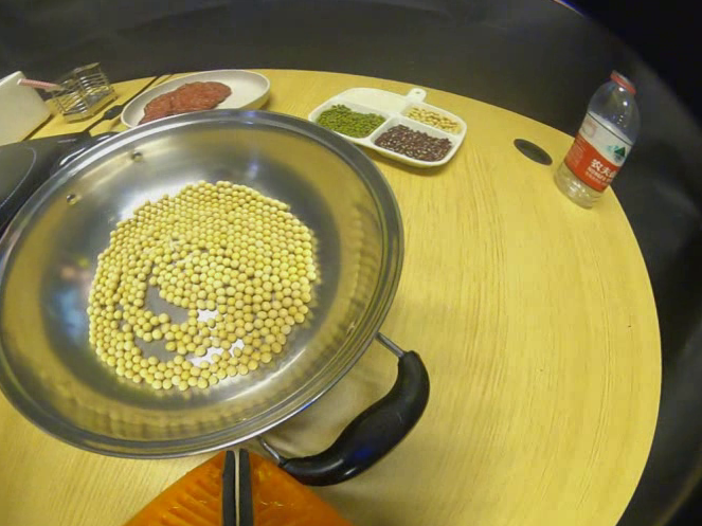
### So how far is point 382,144 from point 311,440 in centimeters? Reply in plain English.
The distance of point 382,144 from point 311,440 is about 29.4 centimeters.

### Distance of point 59,349 from the lens in centimeters? Reply in plain English.
From where the picture was taken, point 59,349 is about 14.6 centimeters away.

### How much more depth does point 402,503 have than point 266,487 in centimeters? Reply in plain English.
Relative to the camera, point 402,503 is deeper than point 266,487 by 5.2 centimeters.

### i need the depth for point 93,488
In centimeters, please. Reply in plain English.
The camera sees point 93,488 at a depth of 11.7 centimeters.

### checking depth order, point 382,144 or point 87,242 nearer the camera? Reply in plain English.
In the depth comparison of point 382,144 and point 87,242, the closer one is point 87,242.

### Tell me if point 311,440 is nearer to the camera than 30 centimeters.
yes

### If I drew a straight line from point 266,487 to point 59,349, how long would it be in centimeters? Reply in plain English.
As the crow flies, point 266,487 to point 59,349 is 16.6 centimeters.

